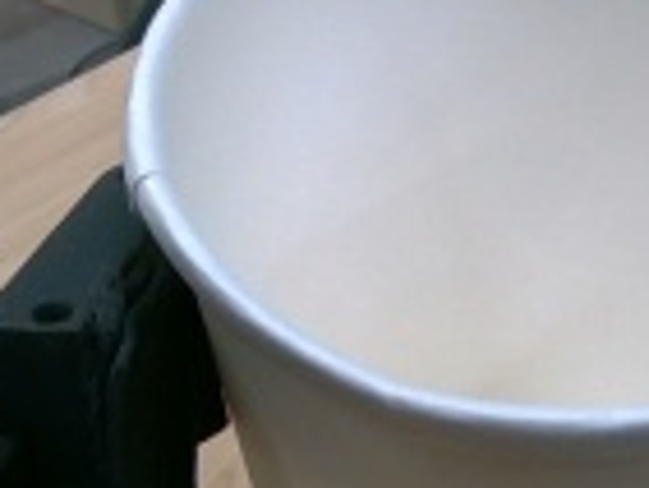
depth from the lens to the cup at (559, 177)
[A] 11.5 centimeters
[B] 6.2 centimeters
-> [A]
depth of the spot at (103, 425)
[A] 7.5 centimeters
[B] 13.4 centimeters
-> [A]
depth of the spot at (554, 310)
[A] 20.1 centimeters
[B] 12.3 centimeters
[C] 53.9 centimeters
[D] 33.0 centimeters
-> [B]
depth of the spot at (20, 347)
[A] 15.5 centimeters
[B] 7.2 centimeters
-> [B]
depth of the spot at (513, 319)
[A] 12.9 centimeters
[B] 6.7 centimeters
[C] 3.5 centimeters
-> [A]
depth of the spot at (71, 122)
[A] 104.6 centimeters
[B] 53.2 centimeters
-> [B]
